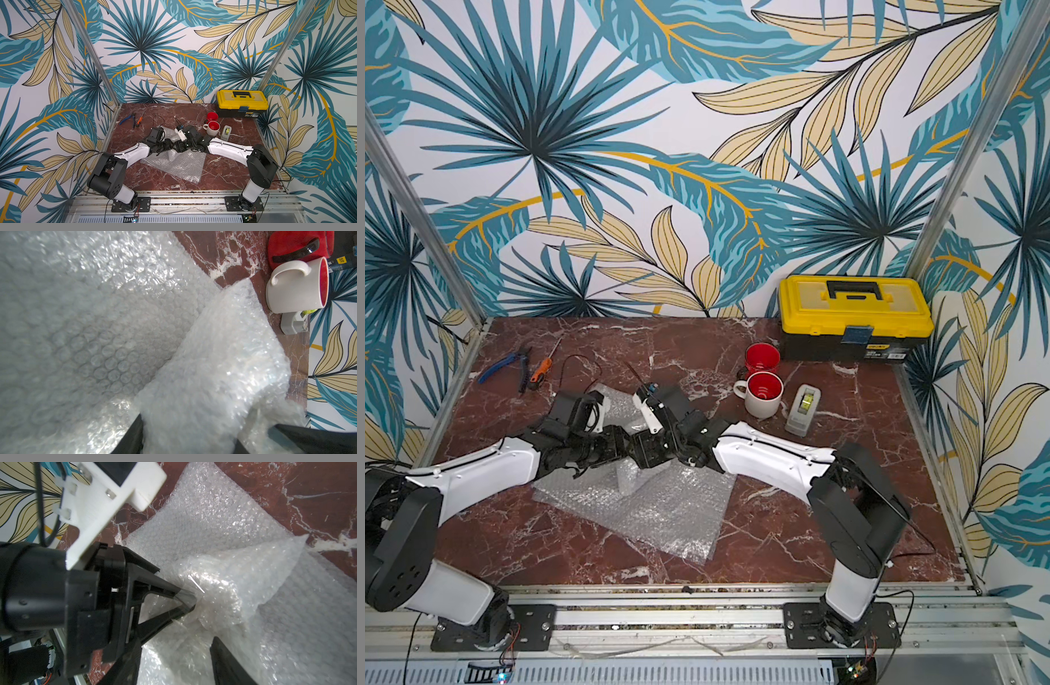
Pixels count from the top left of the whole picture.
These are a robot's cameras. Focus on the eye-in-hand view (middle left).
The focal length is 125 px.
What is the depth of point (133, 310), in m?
0.119
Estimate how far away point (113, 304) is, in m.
0.110
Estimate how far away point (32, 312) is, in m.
0.084
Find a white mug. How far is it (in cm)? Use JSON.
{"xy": [295, 286], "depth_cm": 23.3}
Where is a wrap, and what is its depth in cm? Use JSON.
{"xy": [96, 347], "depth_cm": 10.5}
